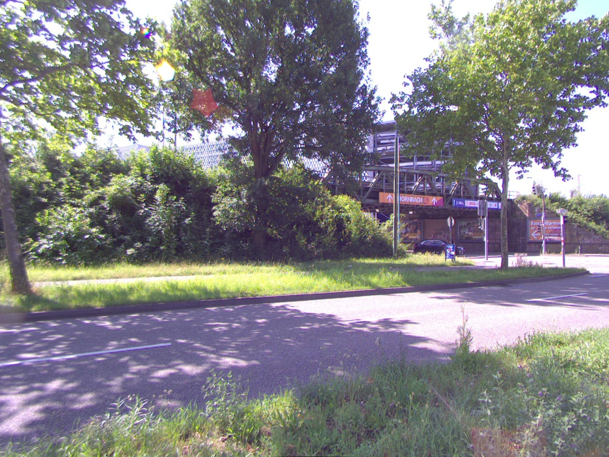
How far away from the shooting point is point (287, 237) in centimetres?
2564

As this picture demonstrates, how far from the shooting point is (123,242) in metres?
20.1

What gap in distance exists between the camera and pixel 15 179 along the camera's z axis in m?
19.7

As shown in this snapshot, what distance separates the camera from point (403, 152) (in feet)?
70.4

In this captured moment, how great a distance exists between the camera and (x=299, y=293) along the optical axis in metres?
10.1

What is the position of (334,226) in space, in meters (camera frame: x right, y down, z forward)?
(2.13, -0.14, 26.42)

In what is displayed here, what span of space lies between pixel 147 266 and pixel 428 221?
42.5m

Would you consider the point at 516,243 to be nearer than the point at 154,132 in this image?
No

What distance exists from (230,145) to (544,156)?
53.2 ft

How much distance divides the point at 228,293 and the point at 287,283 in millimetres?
1863

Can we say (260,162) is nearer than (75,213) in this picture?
No

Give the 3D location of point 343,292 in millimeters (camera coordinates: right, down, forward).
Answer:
(1108, 1776, 10723)

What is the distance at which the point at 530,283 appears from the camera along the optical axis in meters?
12.9

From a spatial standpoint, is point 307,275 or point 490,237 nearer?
point 307,275

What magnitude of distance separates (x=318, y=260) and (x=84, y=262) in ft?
38.3

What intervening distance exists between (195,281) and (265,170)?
1305cm

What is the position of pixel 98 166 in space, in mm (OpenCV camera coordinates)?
(-13536, -3904, 24970)

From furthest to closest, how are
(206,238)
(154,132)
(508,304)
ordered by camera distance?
(206,238) → (154,132) → (508,304)

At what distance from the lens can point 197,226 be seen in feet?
72.2

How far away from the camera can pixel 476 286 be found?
12436 millimetres

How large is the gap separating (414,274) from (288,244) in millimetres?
10609

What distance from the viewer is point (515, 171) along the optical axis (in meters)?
20.6

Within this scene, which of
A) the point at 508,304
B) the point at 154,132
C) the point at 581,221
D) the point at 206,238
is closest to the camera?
the point at 508,304
